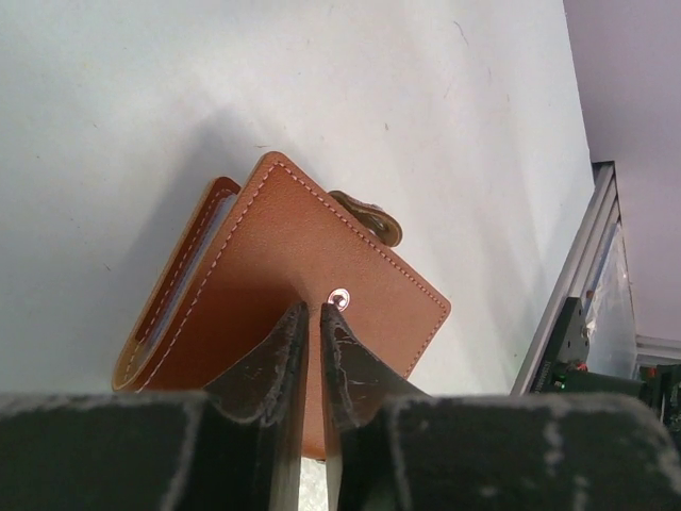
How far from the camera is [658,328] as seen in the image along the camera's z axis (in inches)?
25.89

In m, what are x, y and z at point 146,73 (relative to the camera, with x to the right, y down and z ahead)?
(-0.056, -0.052, 0.129)

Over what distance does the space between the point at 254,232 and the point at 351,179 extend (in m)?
0.08

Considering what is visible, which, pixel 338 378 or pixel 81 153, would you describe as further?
pixel 81 153

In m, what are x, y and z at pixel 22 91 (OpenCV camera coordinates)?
(-0.077, -0.040, 0.106)

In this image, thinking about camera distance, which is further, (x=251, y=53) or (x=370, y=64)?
(x=370, y=64)

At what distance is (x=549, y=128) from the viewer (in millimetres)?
388

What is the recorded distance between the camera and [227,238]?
12.7cm

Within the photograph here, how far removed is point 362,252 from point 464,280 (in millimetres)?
144

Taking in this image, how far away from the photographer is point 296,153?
6.82 inches

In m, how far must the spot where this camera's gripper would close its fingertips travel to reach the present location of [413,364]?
0.05

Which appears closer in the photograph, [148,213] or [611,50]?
[148,213]

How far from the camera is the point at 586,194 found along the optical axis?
18.72 inches

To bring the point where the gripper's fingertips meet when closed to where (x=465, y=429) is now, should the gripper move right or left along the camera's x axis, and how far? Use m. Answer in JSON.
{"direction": "right", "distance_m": 0.018}

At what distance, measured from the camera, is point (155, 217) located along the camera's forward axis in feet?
0.43

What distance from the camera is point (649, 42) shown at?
455 mm

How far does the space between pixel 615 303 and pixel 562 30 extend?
0.33 m

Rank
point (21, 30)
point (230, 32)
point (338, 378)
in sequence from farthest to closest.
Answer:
point (230, 32) → point (21, 30) → point (338, 378)

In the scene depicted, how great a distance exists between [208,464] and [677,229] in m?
0.66

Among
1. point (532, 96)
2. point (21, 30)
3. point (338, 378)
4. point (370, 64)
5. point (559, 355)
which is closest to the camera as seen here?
point (338, 378)

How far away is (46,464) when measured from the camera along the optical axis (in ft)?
0.10

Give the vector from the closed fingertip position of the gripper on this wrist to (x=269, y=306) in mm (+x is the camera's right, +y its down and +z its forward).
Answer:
(-12, -3, -11)

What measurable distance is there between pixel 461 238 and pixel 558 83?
220mm

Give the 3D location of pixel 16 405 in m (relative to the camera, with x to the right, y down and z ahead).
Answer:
(-0.024, 0.011, 0.032)

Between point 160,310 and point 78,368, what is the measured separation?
26mm

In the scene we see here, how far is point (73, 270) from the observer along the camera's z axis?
0.377 ft

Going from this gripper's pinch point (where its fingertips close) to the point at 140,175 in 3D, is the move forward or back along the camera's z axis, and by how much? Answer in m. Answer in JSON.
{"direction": "back", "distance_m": 0.021}
